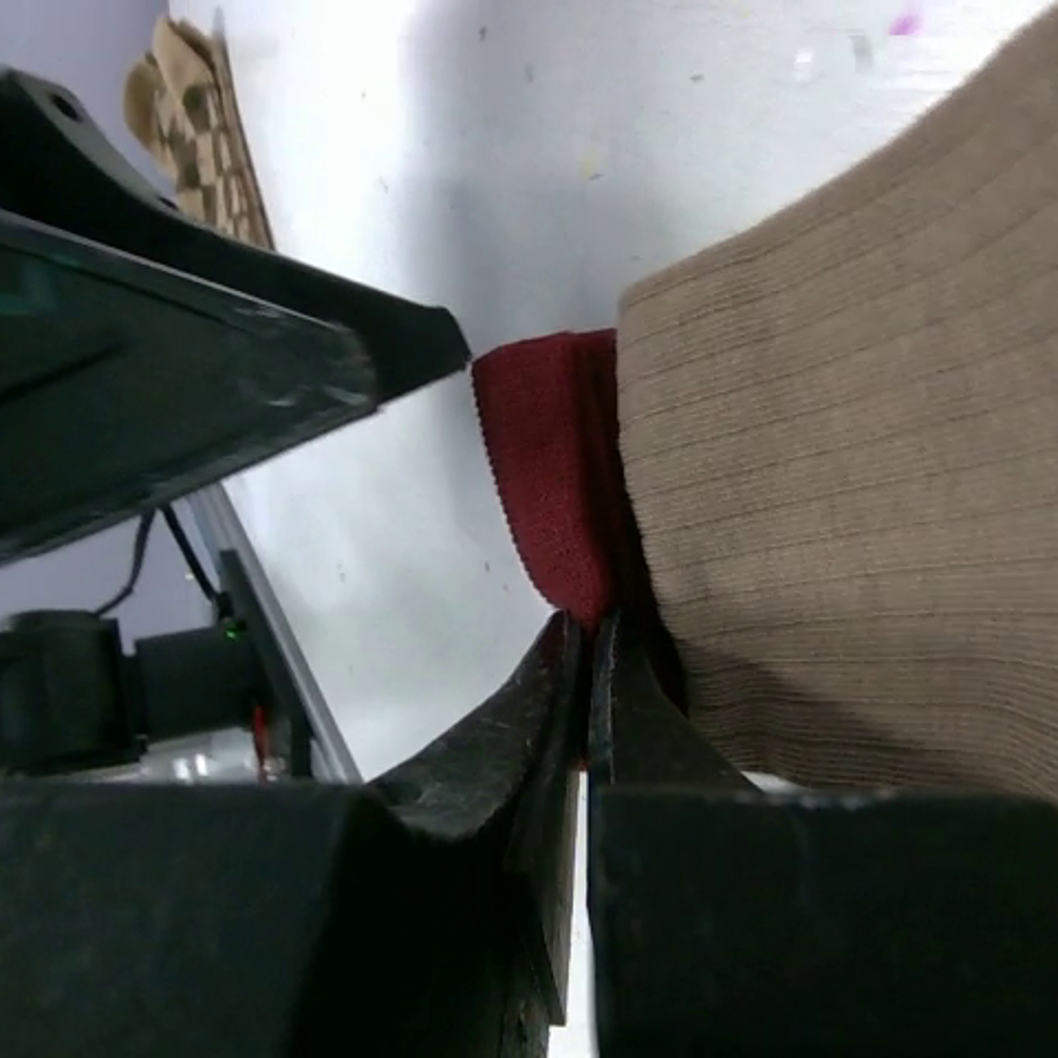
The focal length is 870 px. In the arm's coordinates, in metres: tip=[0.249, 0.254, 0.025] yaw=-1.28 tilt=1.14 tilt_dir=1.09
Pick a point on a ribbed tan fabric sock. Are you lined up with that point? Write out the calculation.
Ribbed tan fabric sock: pixel (968, 424)
Going straight down, the gripper lands at: (675, 616)
Error right in the picture ≈ 0.059 m
Error up in the picture ≈ 0.039 m
Picture right, in the arm's axes = (cos(yaw), sin(yaw)) = (cos(-1.28), sin(-1.28)) = (0.287, -0.958)
Picture up, in the arm's axes = (-sin(yaw), cos(yaw)) = (0.958, 0.287)
Move = error right × picture right + error up × picture up = 0.059 × (0.287, -0.958) + 0.039 × (0.958, 0.287) = (0.054, -0.045) m
Goal = tip + move = (0.249, 0.254) + (0.054, -0.045) = (0.303, 0.209) m
Distance to move = √(0.054² + (-0.045)²) = 0.070 m
Lined up (within 0.02 m)? 0.070 ≥ 0.02, so no
